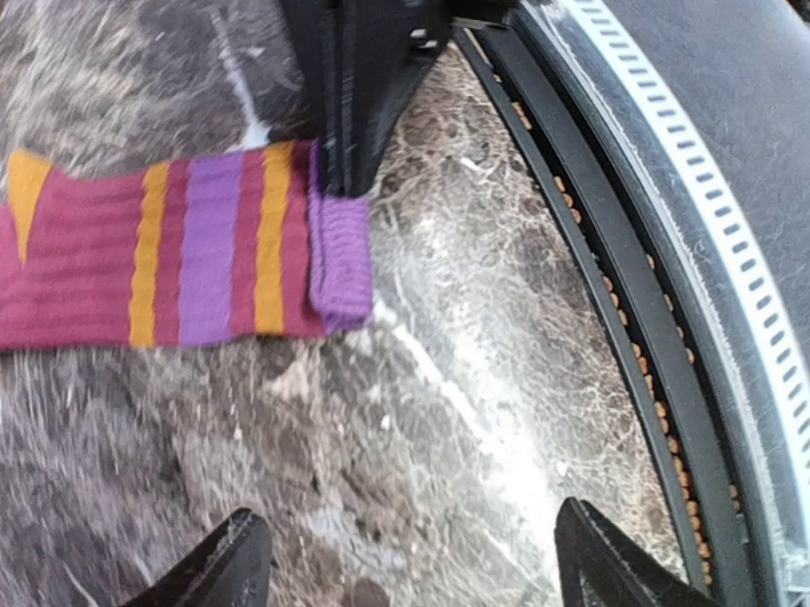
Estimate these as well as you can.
What distance is the striped cloth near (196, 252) from the camera at?

The striped cloth sits about 0.16 meters away.

For the striped cloth, what's the left/right correction for the gripper?

Roughly 0.08 meters to the left.

